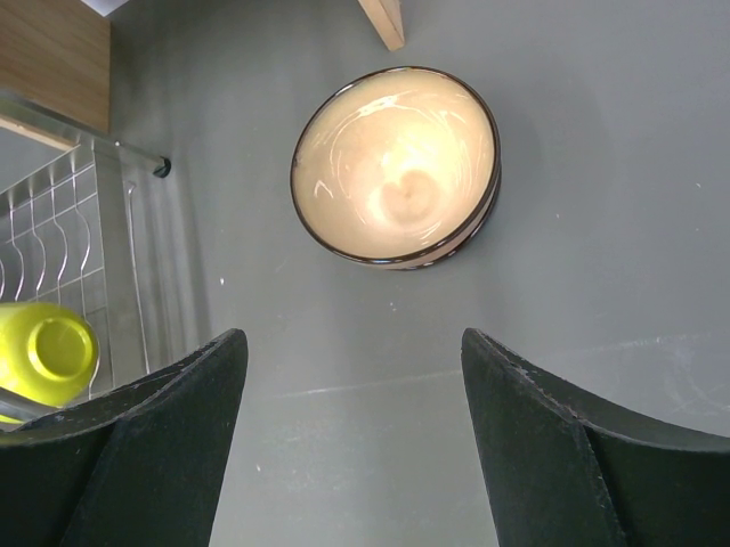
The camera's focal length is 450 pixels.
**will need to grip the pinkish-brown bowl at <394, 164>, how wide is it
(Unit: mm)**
Roughly 130 millimeters.

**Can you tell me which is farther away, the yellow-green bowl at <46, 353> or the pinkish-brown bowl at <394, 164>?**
The yellow-green bowl is deeper.

